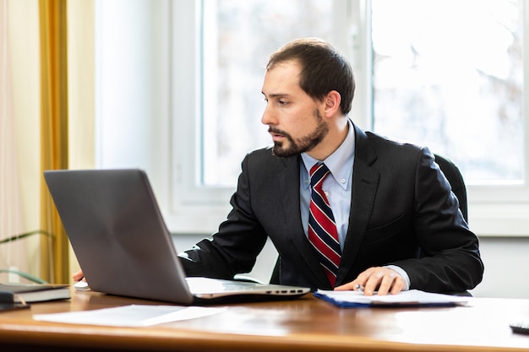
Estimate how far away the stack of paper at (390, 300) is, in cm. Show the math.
Endpoints: (319, 298), (467, 298)
True size ≈ 30.1 cm
Size in the image = 467 − 319 = 148 px
Focal length ≈ 1320 px
Distance from the camera = focal length × true size / size in the image = 1320 × 30.1 / 148 = 268.5 cm
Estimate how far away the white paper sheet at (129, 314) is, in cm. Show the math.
Endpoints: (36, 314), (214, 314)
True size ≈ 33.7 cm
Size in the image = 214 − 36 = 178 px
Distance from the camera = focal length × true size / size in the image = 1320 × 33.7 / 178 = 249.9 cm
